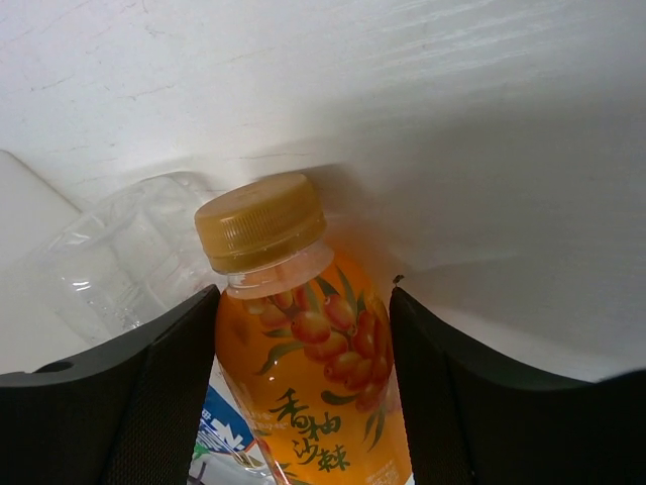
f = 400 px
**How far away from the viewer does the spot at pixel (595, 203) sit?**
0.098 metres

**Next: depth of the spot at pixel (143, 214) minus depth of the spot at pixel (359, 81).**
0.095 metres

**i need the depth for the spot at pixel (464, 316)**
0.148 metres

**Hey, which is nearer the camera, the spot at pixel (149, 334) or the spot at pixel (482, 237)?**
the spot at pixel (149, 334)

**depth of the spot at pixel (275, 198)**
0.110 metres

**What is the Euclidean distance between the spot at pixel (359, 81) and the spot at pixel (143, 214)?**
0.141 metres

